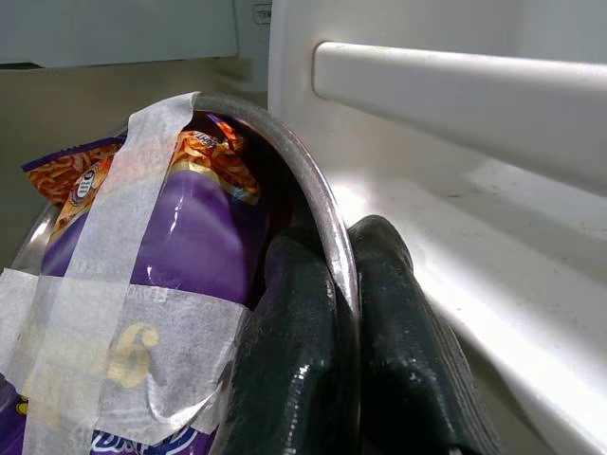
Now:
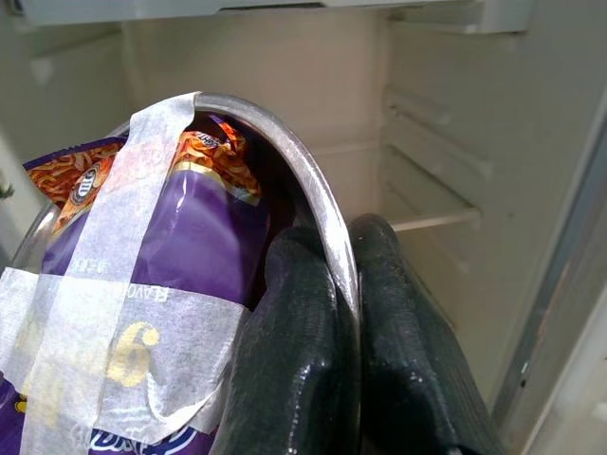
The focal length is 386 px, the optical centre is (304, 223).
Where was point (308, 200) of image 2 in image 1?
on the gripper
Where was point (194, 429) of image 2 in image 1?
moved
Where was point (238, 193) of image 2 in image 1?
moved
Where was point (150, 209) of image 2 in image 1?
moved
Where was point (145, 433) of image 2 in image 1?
moved
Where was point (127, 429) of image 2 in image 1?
moved
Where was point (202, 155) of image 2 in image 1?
moved
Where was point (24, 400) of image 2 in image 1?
moved
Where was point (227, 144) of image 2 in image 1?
moved
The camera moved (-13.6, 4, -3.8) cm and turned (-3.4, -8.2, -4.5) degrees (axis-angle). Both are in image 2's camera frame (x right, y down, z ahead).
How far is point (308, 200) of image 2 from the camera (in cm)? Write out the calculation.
Same point in image 1: it moves with the camera, so can't triangulate
Depth by eye: about 8.9 cm
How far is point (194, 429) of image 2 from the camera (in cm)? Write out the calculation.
Same point in image 1: it moved, so can't triangulate
Depth by eye: about 8.6 cm
